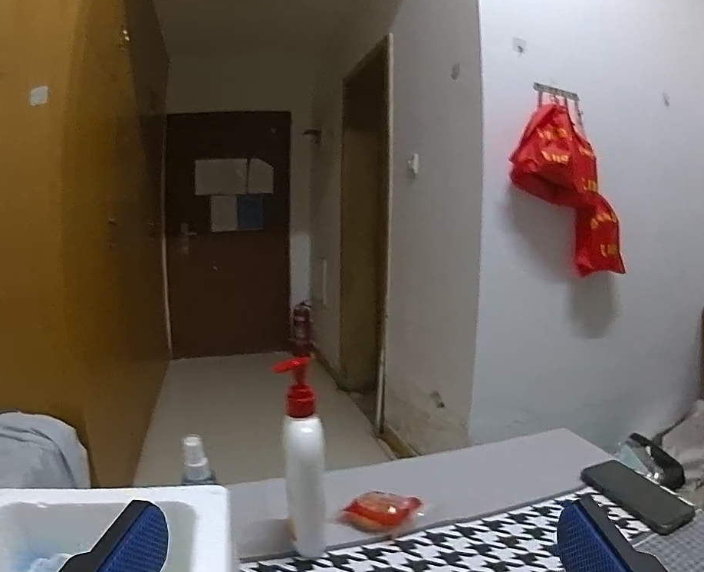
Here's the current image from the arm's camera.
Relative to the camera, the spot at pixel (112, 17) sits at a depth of 61 inches.
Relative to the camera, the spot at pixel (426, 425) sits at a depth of 74 inches.
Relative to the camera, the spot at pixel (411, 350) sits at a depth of 79 inches.
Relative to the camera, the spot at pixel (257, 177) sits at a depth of 151 inches.
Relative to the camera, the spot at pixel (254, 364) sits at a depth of 143 inches.
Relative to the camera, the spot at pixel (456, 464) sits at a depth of 24 inches.
